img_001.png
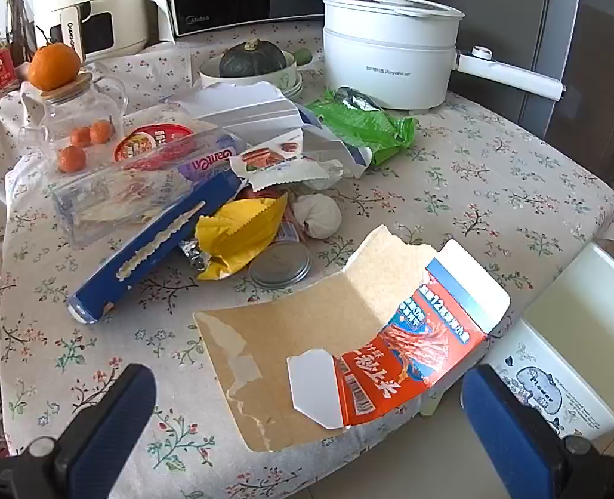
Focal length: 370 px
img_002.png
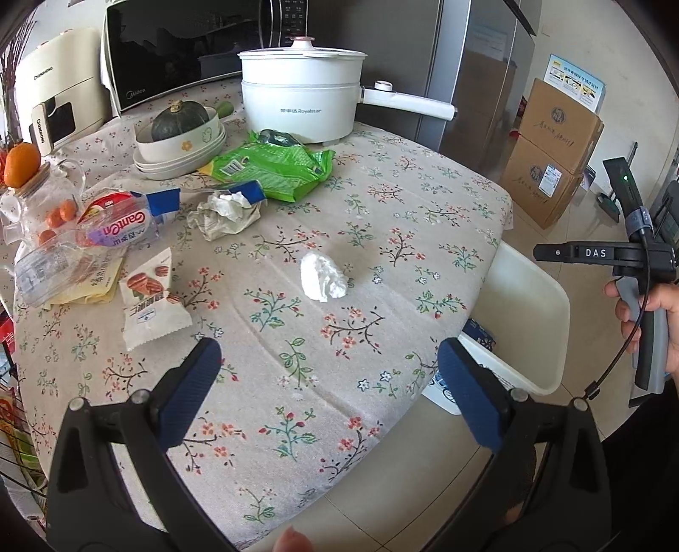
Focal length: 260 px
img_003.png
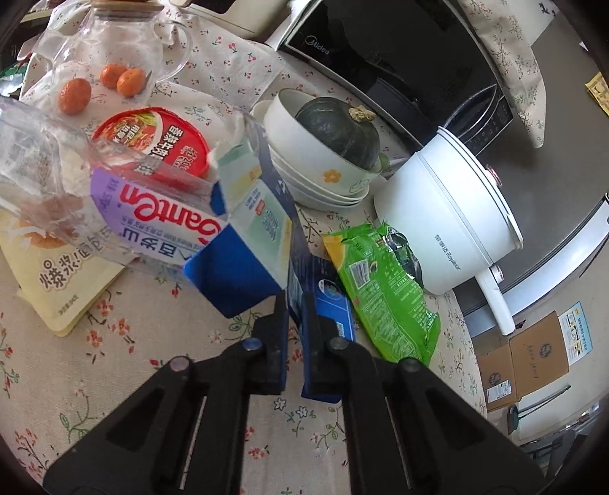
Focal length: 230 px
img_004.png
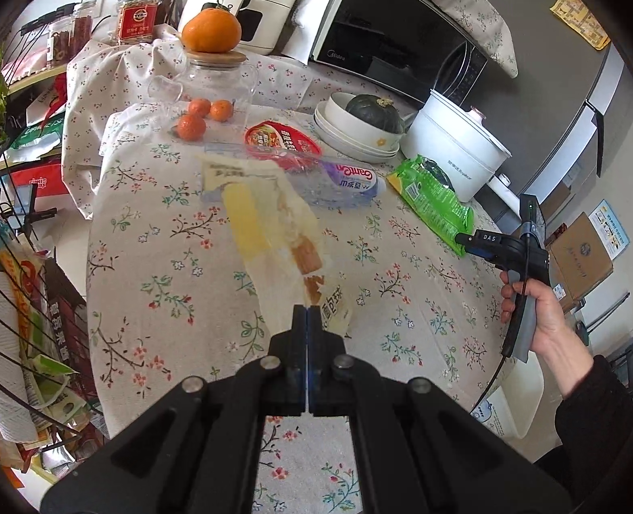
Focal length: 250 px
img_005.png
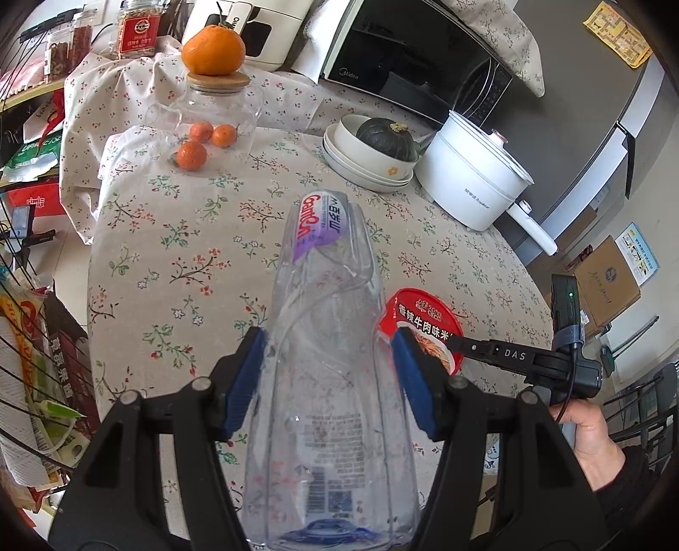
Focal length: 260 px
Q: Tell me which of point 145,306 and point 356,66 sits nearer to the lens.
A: point 145,306
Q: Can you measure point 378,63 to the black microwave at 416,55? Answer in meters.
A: 0.093
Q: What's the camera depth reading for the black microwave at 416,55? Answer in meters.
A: 0.375
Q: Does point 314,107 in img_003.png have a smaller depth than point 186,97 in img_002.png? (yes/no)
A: yes
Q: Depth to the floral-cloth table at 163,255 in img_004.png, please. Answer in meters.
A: 0.187
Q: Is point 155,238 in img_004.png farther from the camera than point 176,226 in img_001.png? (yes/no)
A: no
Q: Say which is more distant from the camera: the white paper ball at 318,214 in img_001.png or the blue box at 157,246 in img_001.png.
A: white paper ball
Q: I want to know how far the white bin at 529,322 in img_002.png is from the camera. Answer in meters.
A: 0.392
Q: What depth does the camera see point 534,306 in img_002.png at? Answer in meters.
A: 0.372
